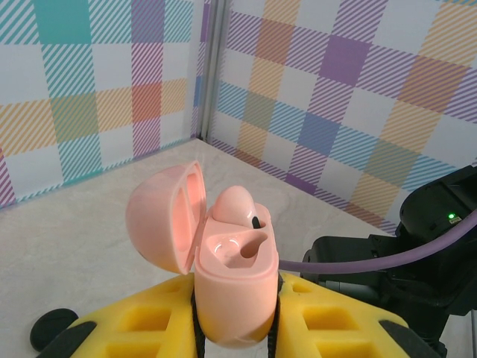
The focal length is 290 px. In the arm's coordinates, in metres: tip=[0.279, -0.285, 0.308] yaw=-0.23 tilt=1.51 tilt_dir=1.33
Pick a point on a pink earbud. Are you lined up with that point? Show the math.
Pink earbud: pixel (234, 206)
Going straight down, the gripper lands at: (236, 290)
Gap right in the image: about -0.004 m
Gap up in the image: about 0.010 m
Image right, in the arm's axes = (cos(yaw), sin(yaw)) = (cos(-0.23), sin(-0.23)) = (0.974, -0.228)
Image up, in the arm's axes = (-sin(yaw), cos(yaw)) = (0.228, 0.974)
Move = gap right * image right + gap up * image up = -0.004 * (0.974, -0.228) + 0.010 * (0.228, 0.974) = (-0.002, 0.011) m
New position = tip + move = (0.279, -0.285) + (-0.002, 0.011) = (0.277, -0.274) m
Length of the move = sqrt((-0.002)^2 + 0.011^2) = 0.011 m
Lined up (within 0.02 m)? 0.011 < 0.02, so yes
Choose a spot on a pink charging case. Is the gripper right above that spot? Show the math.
Pink charging case: pixel (173, 230)
Going straight down, the gripper lands at: (236, 290)
Gap right in the image: about -0.020 m
Gap up in the image: about -0.005 m (as if seen from straight overhead; perspective puts the point's pixel above the landing spot)
Image right, in the arm's axes = (cos(yaw), sin(yaw)) = (cos(-0.23), sin(-0.23)) = (0.974, -0.228)
Image up, in the arm's axes = (-sin(yaw), cos(yaw)) = (0.228, 0.974)
Move = gap right * image right + gap up * image up = -0.020 * (0.974, -0.228) + (-0.005) * (0.228, 0.974) = (-0.021, 0.000) m
New position = tip + move = (0.279, -0.285) + (-0.021, 0.000) = (0.258, -0.285) m
Length of the move = sqrt((-0.021)^2 + 0.000^2) = 0.021 m
Lined up (within 0.02 m)? 0.021 >= 0.02, so no
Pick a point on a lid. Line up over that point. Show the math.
Lid: pixel (168, 205)
Going straight down, the gripper lands at: (236, 290)
Gap right in the image: about -0.022 m
Gap up in the image: about -0.002 m
Image right, in the arm's axes = (cos(yaw), sin(yaw)) = (cos(-0.23), sin(-0.23)) = (0.974, -0.228)
Image up, in the arm's axes = (-sin(yaw), cos(yaw)) = (0.228, 0.974)
Move = gap right * image right + gap up * image up = -0.022 * (0.974, -0.228) + (-0.002) * (0.228, 0.974) = (-0.022, 0.003) m
New position = tip + move = (0.279, -0.285) + (-0.022, 0.003) = (0.257, -0.282) m
Length of the move = sqrt((-0.022)^2 + 0.003^2) = 0.022 m
Lined up before the move (within 0.02 m)? 0.022 >= 0.02, so no
